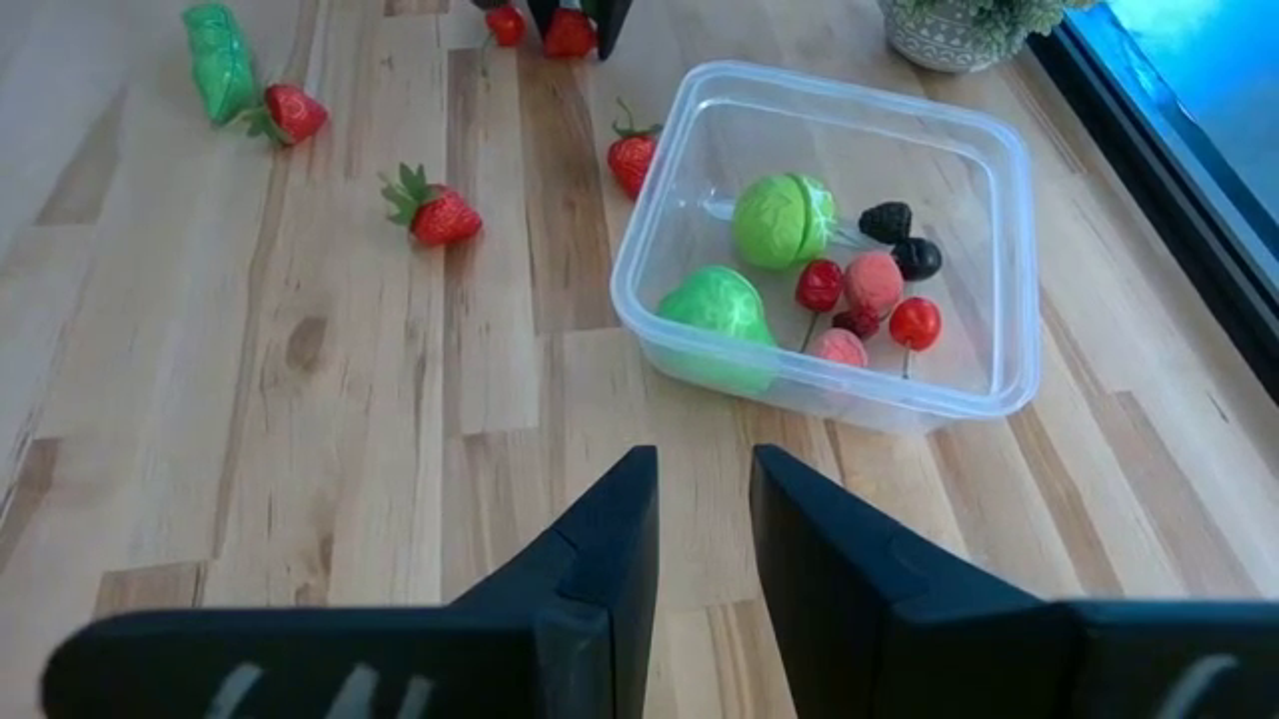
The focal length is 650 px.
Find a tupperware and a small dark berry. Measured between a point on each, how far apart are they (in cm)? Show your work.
Tupperware: pixel (762, 120), depth ≈ 36.3 cm
Small dark berry: pixel (886, 220), depth ≈ 33.7 cm
Offset across the image ≈ 8.6 cm
Depth offset = 36.3 - 33.7 = 2.6 cm
Total distance = √(offset across the image² + depth offset²) = √(8.6² + 2.6²) = 9.0 cm
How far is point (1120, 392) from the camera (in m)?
0.323
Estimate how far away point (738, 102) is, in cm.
33.9
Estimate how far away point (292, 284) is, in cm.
31.8
